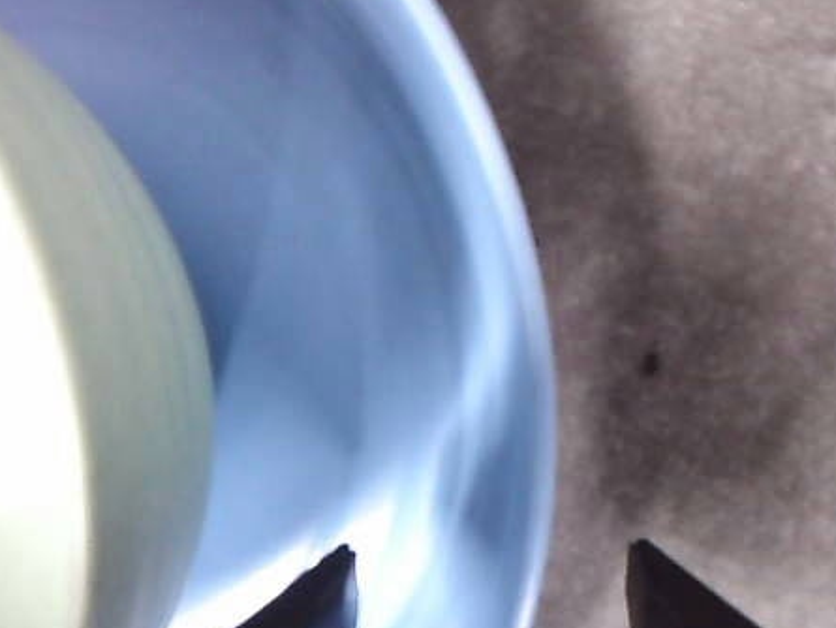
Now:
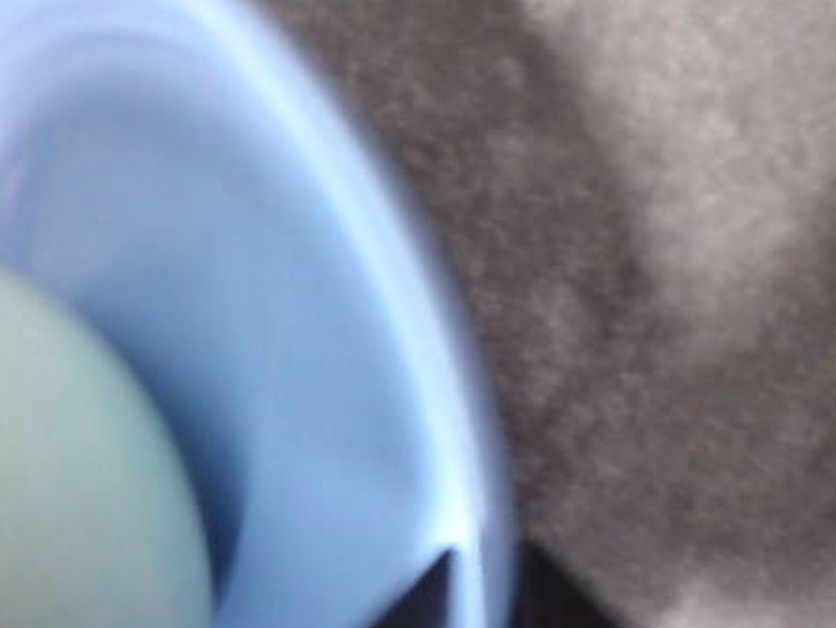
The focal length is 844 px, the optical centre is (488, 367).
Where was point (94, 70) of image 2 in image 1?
out of view
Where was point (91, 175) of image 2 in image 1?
out of view
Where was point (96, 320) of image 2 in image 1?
out of view
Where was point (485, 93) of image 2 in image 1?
out of view
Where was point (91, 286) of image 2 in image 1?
out of view
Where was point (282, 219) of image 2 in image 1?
out of view
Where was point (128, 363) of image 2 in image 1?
out of view
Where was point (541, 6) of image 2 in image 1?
out of view
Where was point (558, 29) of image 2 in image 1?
out of view
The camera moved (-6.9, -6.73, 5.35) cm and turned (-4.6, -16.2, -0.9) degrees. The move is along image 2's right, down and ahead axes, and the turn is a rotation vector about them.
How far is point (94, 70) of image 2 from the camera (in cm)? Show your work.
Match in image 1: out of view, so can't triangulate
Estimated depth ≈ 12.8 cm
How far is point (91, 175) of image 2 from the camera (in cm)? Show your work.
Match in image 1: out of view, so can't triangulate
Estimated depth ≈ 13.2 cm
